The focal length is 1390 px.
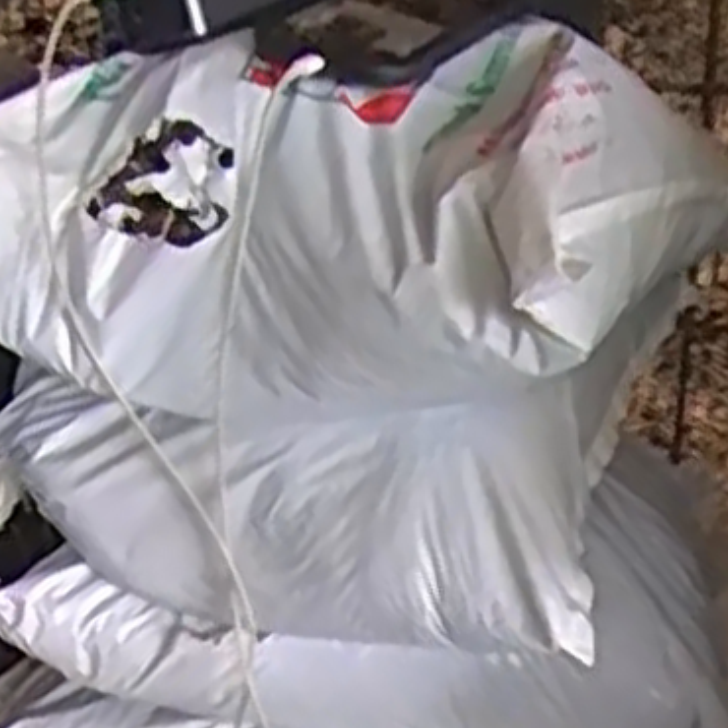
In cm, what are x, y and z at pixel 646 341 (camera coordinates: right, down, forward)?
(15.7, -1.3, 77.4)

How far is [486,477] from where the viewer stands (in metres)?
0.595

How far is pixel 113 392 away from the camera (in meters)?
0.659

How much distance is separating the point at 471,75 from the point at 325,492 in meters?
0.206

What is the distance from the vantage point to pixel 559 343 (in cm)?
53.3

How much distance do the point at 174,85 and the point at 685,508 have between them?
1.531 feet

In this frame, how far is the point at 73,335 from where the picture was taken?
2.146ft

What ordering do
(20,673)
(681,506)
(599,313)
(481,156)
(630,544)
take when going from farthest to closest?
(681,506), (20,673), (630,544), (481,156), (599,313)

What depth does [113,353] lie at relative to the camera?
2.111ft

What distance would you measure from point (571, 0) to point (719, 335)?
225mm

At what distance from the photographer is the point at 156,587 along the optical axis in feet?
2.238

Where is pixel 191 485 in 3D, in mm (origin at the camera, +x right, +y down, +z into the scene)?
(-80, 57, 651)

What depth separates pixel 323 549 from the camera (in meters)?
0.630

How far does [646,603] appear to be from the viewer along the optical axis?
0.666m

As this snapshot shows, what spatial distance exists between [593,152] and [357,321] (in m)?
0.124

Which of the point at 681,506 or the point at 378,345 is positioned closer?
the point at 378,345

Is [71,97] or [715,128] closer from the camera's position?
[71,97]

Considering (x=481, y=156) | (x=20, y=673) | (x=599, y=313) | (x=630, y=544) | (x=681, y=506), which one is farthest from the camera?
(x=681, y=506)

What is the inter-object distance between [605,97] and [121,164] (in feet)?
0.726

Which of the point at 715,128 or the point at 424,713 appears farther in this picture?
the point at 715,128

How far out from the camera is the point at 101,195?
0.646m

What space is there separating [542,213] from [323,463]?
6.55 inches

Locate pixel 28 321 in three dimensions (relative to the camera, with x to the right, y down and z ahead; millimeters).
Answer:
(-156, -19, 657)
